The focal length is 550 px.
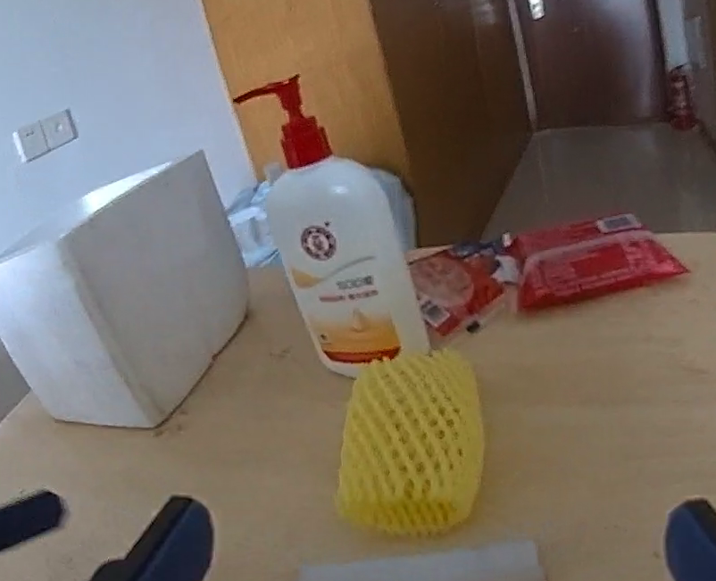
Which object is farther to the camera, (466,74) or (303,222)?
(466,74)

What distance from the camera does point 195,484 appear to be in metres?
0.320

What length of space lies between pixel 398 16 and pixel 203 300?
1.549 metres

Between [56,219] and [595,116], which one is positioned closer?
[56,219]

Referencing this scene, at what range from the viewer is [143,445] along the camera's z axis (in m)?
0.377

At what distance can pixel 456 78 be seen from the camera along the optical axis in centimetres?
218.5

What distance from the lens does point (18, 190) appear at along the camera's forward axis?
1.123m

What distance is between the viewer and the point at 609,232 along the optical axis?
1.216ft

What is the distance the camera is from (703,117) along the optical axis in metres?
2.795

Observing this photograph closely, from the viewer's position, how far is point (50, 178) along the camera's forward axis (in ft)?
3.949

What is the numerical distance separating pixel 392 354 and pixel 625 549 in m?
0.192

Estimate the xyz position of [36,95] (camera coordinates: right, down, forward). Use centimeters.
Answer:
(-82.5, -50.4, 114.7)

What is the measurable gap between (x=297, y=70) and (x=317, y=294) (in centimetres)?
152.5

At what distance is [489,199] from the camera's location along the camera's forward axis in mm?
2526

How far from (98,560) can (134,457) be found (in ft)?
0.316

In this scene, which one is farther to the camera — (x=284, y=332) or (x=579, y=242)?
(x=284, y=332)

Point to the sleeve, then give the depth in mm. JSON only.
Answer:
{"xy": [411, 450], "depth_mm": 248}

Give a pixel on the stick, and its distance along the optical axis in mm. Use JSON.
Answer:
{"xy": [422, 577], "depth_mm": 207}

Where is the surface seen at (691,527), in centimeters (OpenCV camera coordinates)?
(6.2, 4.4, 8.1)
